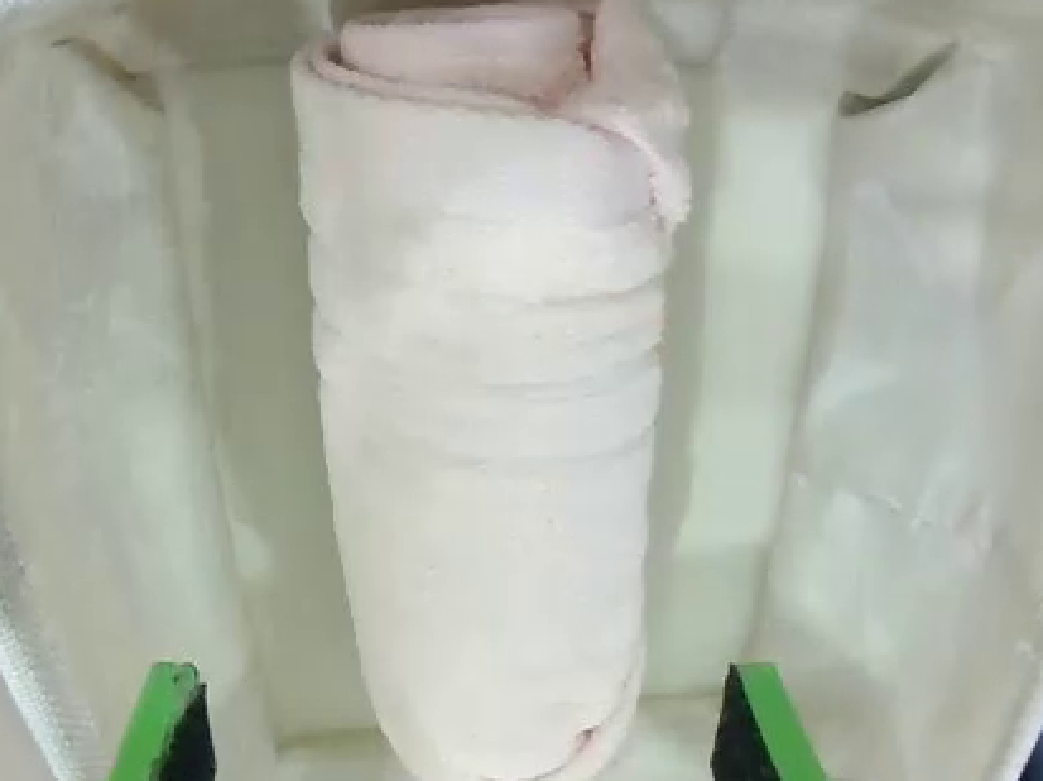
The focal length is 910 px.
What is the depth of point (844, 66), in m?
0.209
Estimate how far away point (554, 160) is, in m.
0.153
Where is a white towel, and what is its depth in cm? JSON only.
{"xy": [493, 178], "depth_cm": 15.6}
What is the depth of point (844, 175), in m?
0.228
